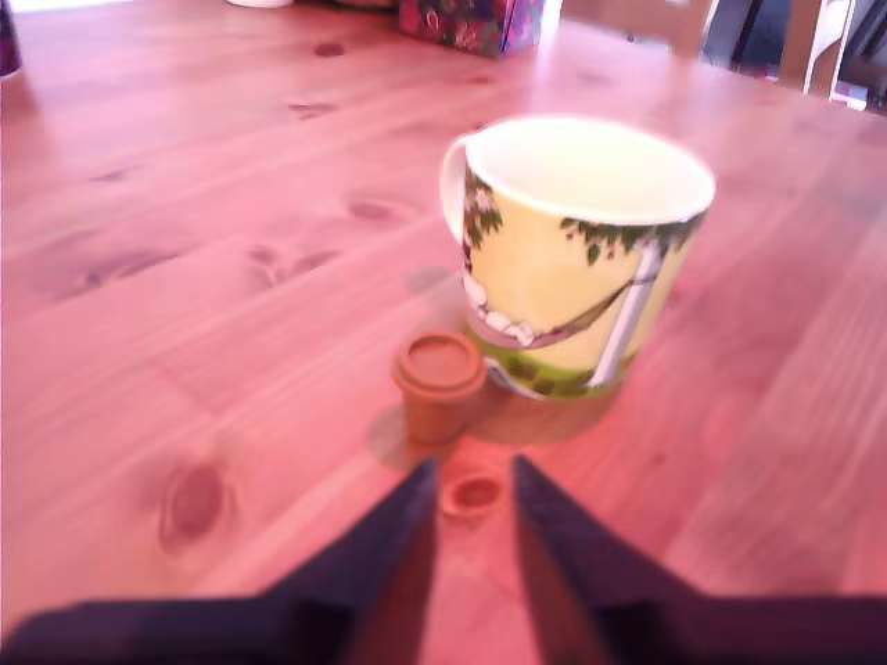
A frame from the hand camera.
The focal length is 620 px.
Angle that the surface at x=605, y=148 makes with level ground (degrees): 68 degrees
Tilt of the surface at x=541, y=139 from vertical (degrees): 20 degrees
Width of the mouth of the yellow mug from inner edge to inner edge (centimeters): 7.8 centimetres
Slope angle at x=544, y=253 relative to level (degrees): 87 degrees
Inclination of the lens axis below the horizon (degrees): 39 degrees
